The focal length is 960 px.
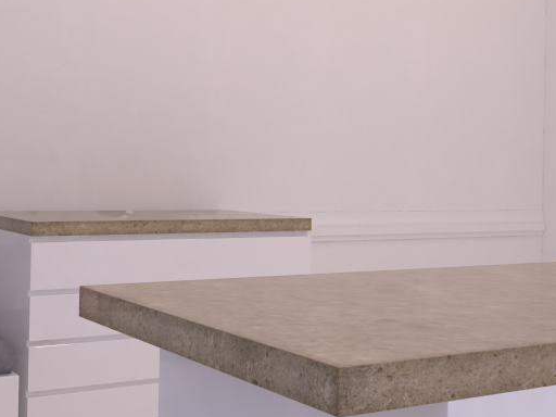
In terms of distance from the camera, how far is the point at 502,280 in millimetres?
1601

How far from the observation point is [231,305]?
1252mm

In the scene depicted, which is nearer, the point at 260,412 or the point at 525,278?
the point at 260,412

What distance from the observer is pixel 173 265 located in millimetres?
3232

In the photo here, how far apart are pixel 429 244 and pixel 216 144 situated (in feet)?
4.21

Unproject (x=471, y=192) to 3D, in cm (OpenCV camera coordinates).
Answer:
(98, -8, 488)

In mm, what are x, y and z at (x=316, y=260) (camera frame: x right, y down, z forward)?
(175, 233, 4385)

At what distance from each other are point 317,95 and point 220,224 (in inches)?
48.6

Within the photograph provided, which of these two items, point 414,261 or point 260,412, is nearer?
point 260,412

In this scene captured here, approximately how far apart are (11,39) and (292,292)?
8.36 ft

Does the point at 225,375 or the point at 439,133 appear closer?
the point at 225,375

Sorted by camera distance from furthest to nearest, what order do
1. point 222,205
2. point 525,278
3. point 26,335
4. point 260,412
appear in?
point 222,205 > point 26,335 > point 525,278 > point 260,412

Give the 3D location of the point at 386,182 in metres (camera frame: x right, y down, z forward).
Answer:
(0.51, -0.12, 4.58)

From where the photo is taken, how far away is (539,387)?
101cm

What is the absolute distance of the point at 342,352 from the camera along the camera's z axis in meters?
0.95

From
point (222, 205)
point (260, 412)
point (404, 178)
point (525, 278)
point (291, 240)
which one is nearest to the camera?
point (260, 412)

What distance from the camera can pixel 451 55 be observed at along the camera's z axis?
4765 mm

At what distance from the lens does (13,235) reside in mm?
3125

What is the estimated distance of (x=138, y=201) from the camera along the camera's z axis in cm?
391

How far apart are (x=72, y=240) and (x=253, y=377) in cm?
215

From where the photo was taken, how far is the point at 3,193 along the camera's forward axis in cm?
362

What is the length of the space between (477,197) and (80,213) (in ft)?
7.26

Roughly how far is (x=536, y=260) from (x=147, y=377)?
2.68 m
